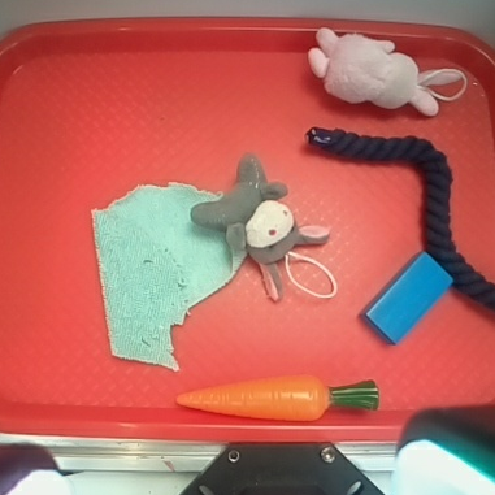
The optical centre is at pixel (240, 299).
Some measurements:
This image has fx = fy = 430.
Camera-frame coordinates of the carrot (x forward, y right, z up), in centimeters? (26.8, 2.2, -6.1)
